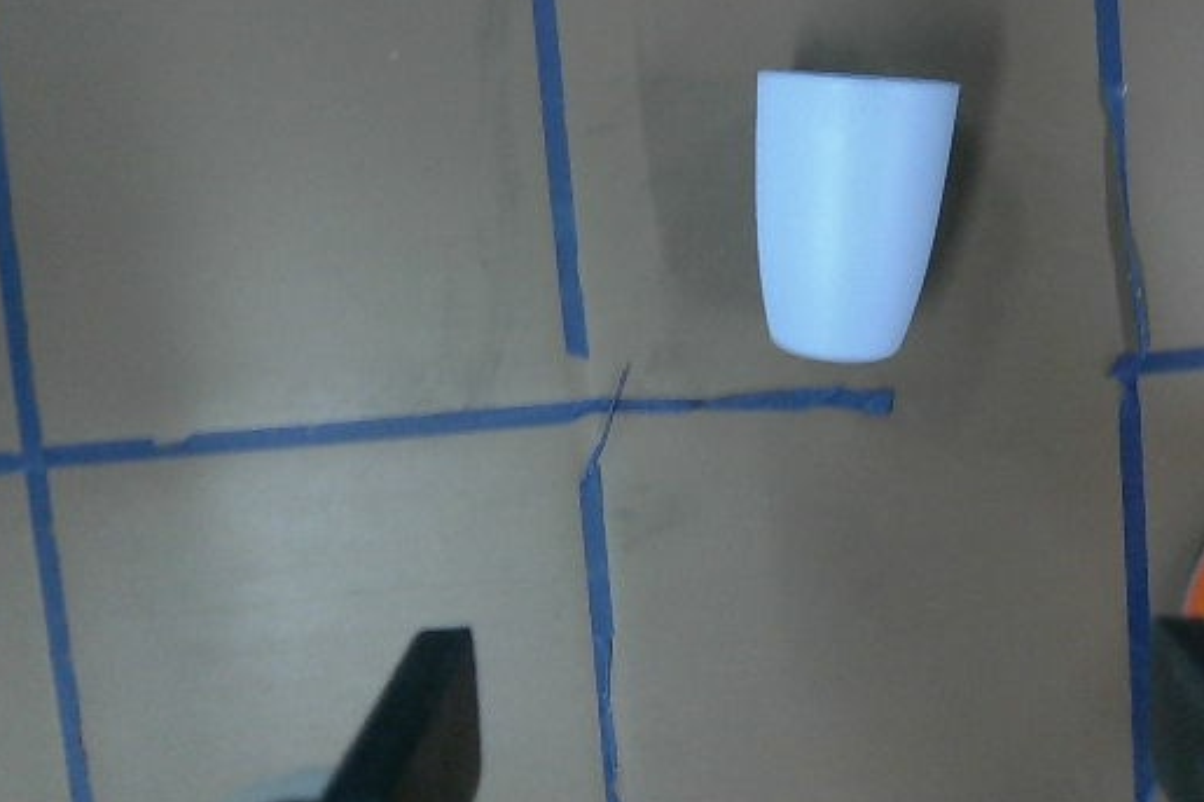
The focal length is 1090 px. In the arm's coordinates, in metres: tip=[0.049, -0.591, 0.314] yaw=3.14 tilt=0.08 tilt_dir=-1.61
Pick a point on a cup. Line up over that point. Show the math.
Cup: at (852, 216)
Spot straight below the gripper: (757, 370)
Error right in the image ≈ 0.035 m
Error up in the image ≈ 0.066 m
Image right, in the arm's axes = (cos(yaw), sin(yaw)) = (cos(3.14), sin(3.14)) = (-1.000, 0.002)
Image up, in the arm's axes = (-sin(yaw), cos(yaw)) = (-0.002, -1.000)
Move = error right * image right + error up * image up = 0.035 * (-1.000, 0.002) + 0.066 * (-0.002, -1.000) = (-0.035, -0.066) m
New position = tip + move = (0.049, -0.591) + (-0.035, -0.066) = (0.014, -0.657) m
Length of the move = sqrt((-0.035)^2 + (-0.066)^2) = 0.075 m
Lined up before the move (within 0.02 m)? 0.075 >= 0.02, so no
